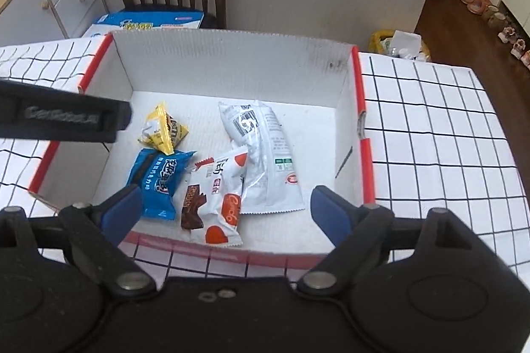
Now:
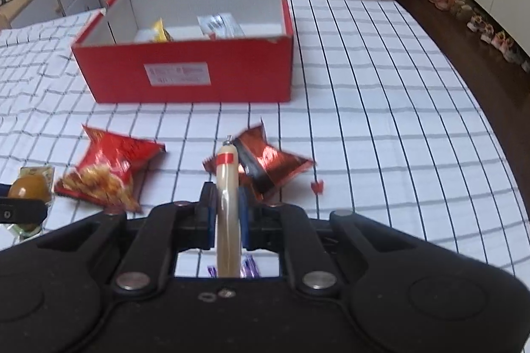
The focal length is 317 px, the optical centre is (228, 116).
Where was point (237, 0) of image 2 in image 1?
[282, 75]
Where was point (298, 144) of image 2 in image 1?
hidden
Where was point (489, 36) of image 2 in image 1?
[520, 51]
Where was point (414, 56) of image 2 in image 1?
[490, 176]
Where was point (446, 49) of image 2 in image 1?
[476, 61]
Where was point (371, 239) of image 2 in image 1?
on the gripper
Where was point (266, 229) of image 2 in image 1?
on the gripper
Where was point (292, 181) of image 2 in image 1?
out of view
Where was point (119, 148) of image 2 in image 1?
out of view
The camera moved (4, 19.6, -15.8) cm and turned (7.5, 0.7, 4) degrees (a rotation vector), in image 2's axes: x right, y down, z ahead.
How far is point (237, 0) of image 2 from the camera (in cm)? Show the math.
Same point in image 1: (282, 75)
Lens distortion: too large to triangulate
Estimated depth ≈ 51.9 cm
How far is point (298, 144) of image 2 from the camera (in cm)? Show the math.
Same point in image 1: hidden, so can't triangulate
Estimated depth ≈ 36.2 cm
